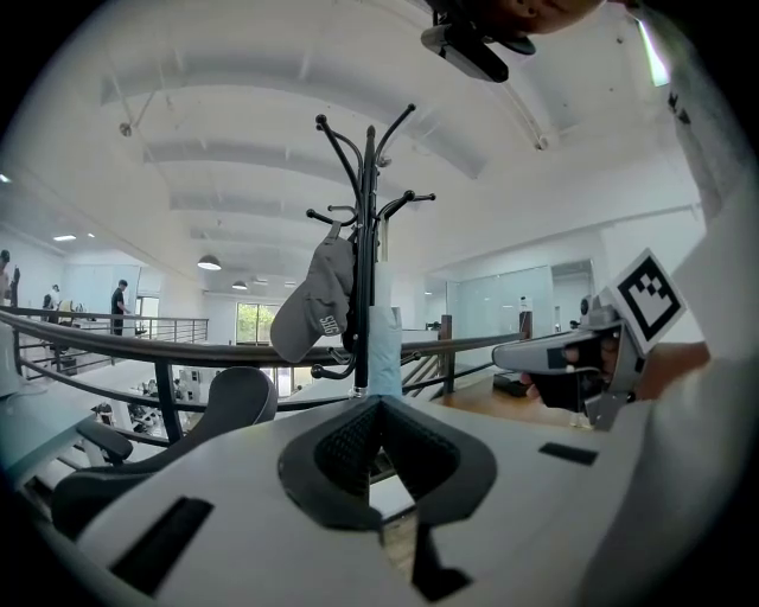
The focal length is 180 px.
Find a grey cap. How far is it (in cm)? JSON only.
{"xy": [314, 312], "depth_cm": 30.0}
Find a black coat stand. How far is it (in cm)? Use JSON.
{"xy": [369, 237], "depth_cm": 38.2}
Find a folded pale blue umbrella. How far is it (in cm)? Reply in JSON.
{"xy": [382, 350], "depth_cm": 29.6}
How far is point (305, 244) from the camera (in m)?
4.958
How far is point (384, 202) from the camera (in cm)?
353.8
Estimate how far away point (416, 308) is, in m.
4.181
